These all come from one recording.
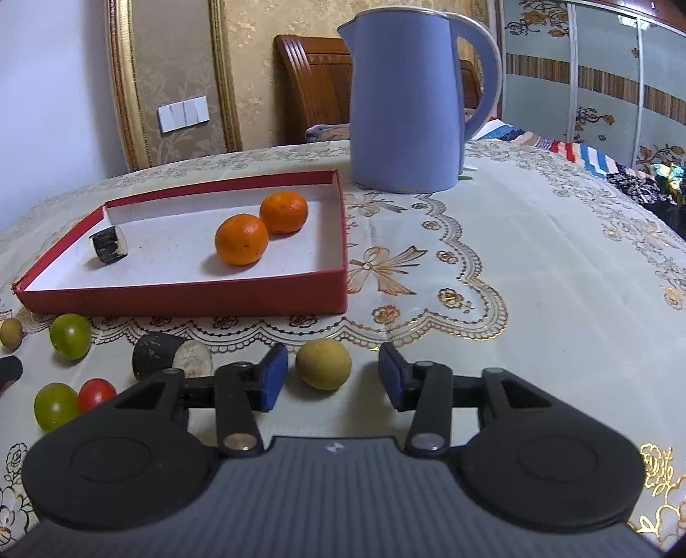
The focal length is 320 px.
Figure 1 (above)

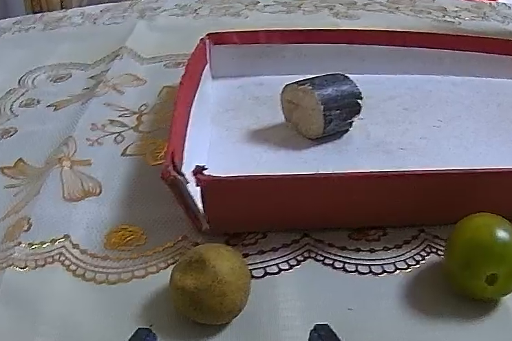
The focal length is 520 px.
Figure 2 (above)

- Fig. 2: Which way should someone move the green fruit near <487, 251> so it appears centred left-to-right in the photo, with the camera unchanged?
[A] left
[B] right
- A
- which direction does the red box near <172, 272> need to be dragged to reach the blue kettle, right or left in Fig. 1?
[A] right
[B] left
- A
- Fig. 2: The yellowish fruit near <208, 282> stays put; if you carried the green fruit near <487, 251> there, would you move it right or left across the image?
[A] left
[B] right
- A
